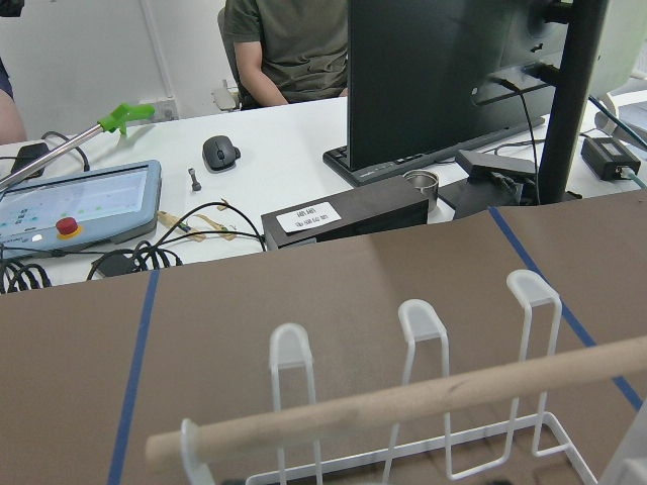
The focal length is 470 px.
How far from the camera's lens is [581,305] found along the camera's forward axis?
0.438 m

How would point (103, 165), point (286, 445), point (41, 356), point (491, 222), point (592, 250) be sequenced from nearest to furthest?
point (286, 445) < point (41, 356) < point (592, 250) < point (491, 222) < point (103, 165)

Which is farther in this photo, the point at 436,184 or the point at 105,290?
the point at 436,184

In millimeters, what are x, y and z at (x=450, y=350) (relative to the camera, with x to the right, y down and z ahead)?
(110, 96, 411)

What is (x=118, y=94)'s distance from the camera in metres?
2.208

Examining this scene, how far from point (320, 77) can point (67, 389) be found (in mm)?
1300

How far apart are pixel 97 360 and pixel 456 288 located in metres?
0.350

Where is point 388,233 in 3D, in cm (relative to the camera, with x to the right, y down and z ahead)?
(7.5, -0.8, 54.6)

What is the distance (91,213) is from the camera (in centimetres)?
76.7

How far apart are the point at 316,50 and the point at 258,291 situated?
1214 millimetres

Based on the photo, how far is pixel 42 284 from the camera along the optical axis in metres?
0.606

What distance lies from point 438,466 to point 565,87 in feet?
1.552

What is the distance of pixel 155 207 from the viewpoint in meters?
0.775

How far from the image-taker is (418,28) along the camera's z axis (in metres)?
0.519

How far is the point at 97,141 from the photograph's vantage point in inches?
41.57

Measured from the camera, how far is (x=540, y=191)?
25.99 inches

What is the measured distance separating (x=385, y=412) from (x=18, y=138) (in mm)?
1306

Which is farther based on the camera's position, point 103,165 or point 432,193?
point 103,165

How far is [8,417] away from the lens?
1.280 ft

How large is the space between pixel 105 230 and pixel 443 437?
1.948 ft

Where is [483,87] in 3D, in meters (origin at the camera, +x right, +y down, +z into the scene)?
(0.207, -0.200, 0.607)

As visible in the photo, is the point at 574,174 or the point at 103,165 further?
the point at 103,165

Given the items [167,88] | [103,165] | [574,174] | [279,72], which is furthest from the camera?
[167,88]
